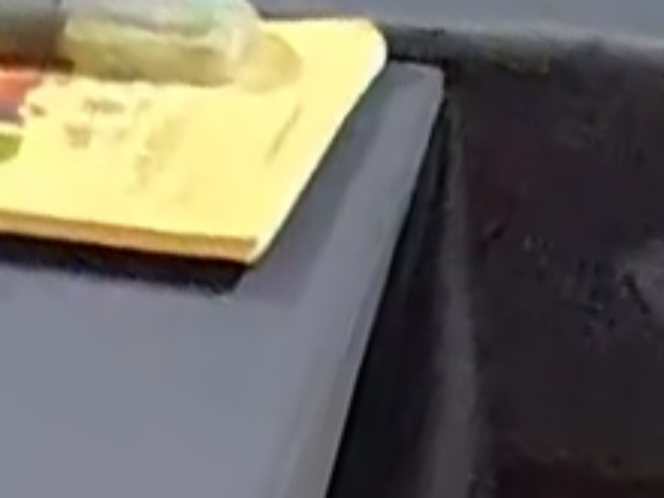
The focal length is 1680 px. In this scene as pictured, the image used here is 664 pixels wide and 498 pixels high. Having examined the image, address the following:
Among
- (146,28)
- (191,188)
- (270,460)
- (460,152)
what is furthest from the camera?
(460,152)

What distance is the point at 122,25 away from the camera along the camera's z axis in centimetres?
58.7

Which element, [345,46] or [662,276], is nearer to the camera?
[345,46]

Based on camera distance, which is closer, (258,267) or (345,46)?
(258,267)

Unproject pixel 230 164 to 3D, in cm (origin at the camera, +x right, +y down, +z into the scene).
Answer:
(-3.2, -2.7, 54.5)

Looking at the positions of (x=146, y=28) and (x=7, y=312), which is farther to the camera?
(x=146, y=28)

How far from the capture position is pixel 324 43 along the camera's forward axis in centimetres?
60.7

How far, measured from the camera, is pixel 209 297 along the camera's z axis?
50.2cm

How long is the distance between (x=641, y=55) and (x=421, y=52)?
3.35 inches

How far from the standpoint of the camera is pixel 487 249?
0.726 meters

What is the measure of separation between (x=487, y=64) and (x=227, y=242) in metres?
0.166

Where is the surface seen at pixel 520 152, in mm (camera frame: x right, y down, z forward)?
(75, -39, 671)

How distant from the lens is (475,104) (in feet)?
2.142

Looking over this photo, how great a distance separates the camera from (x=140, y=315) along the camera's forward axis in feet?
1.637

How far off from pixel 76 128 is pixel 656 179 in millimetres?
231

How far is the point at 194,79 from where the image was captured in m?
0.593

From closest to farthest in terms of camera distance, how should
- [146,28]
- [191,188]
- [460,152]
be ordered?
[191,188] < [146,28] < [460,152]

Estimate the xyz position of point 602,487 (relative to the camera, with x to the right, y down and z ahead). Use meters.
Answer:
(0.132, 0.117, 0.826)

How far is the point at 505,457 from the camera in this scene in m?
0.829

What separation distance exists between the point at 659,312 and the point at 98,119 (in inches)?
10.93

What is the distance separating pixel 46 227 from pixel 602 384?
336mm

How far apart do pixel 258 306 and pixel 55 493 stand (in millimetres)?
81

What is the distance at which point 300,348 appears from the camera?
498 millimetres
